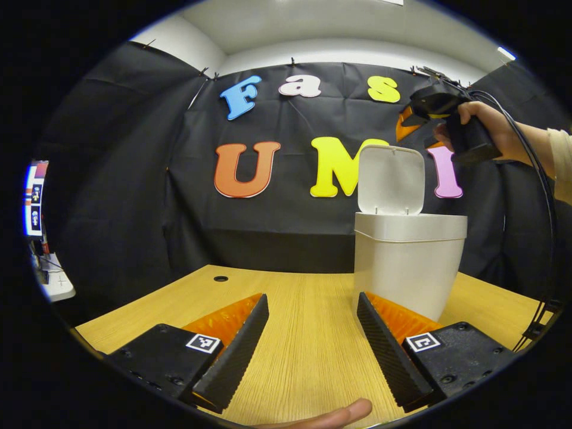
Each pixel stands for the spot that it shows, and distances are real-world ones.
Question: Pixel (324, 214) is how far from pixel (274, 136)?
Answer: 0.441 m.

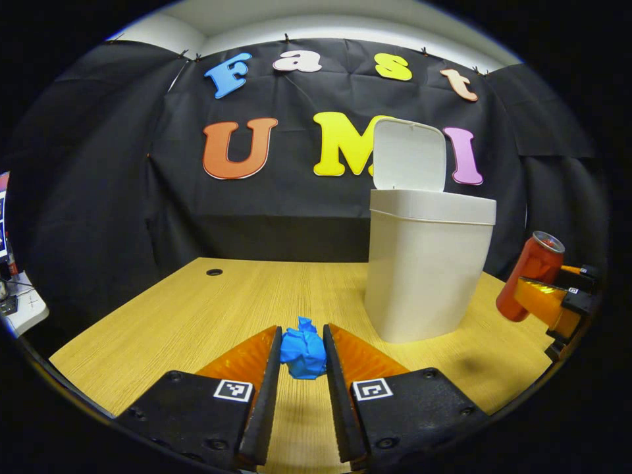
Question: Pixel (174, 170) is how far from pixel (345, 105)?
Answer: 0.718 m.

